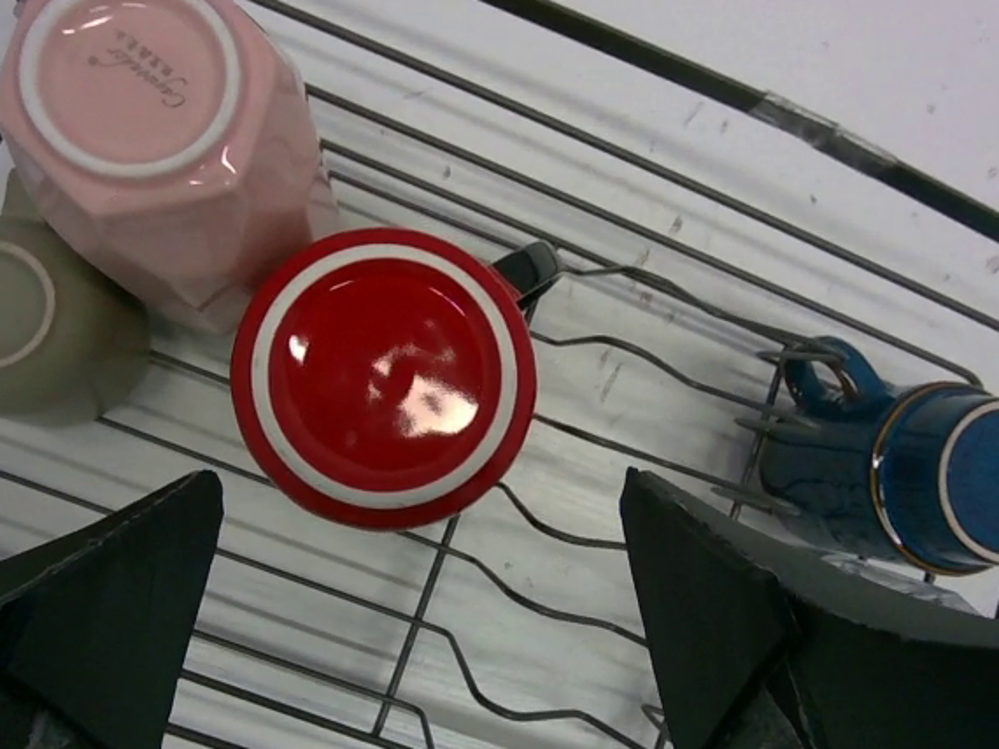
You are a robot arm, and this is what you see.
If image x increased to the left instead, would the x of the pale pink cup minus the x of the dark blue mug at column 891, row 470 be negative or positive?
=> positive
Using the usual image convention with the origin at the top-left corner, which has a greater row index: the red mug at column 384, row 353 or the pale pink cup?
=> the red mug
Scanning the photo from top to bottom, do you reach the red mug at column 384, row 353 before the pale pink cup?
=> no
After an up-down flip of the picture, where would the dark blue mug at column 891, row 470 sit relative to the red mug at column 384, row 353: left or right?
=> right
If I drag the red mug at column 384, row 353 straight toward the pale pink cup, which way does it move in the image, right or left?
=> left
